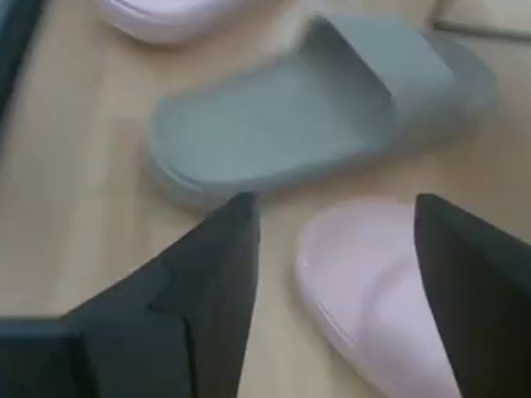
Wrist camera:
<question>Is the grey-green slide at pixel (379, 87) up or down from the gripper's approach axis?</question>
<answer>down</answer>
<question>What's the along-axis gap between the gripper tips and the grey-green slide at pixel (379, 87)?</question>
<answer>0.203 m</answer>
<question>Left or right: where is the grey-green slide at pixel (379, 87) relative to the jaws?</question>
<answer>right</answer>
